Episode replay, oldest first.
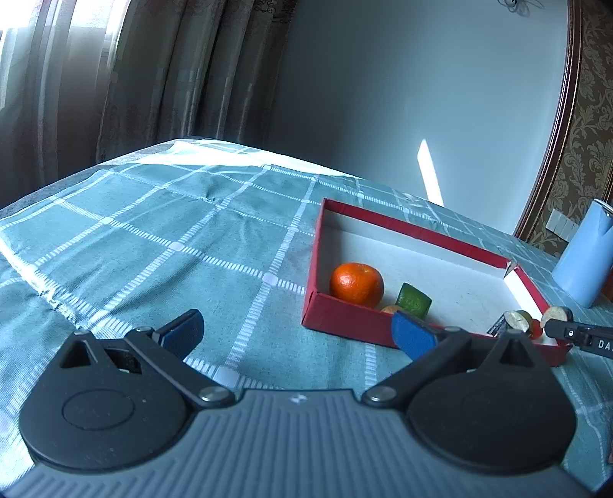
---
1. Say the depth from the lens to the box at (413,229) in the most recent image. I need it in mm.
348 mm.
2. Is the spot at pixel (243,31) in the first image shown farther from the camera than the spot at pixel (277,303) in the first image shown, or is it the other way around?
The spot at pixel (243,31) in the first image shown.
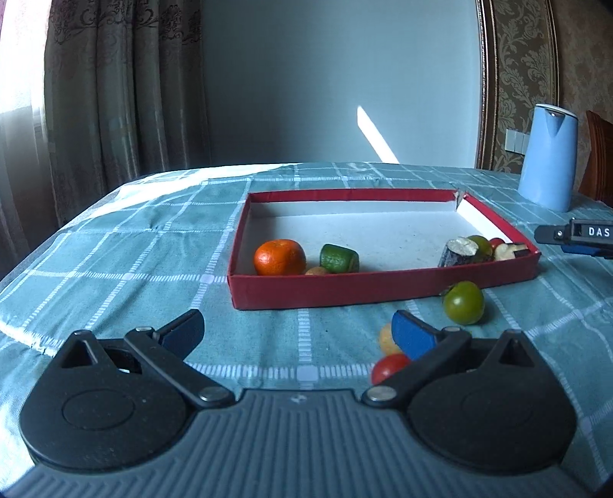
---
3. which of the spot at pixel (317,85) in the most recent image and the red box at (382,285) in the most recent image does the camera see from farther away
The spot at pixel (317,85) in the most recent image.
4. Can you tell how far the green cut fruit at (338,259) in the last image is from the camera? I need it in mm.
232 mm.
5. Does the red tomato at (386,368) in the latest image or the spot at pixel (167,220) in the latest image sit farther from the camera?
The spot at pixel (167,220) in the latest image.
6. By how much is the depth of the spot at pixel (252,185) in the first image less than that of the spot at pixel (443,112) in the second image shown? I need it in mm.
556 mm.
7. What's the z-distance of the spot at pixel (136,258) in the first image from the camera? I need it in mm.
209 mm.
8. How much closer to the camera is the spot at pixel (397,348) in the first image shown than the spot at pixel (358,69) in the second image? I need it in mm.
797 mm.
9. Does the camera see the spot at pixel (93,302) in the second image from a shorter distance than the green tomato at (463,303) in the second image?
No.
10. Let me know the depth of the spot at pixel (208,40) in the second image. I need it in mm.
1047 mm.
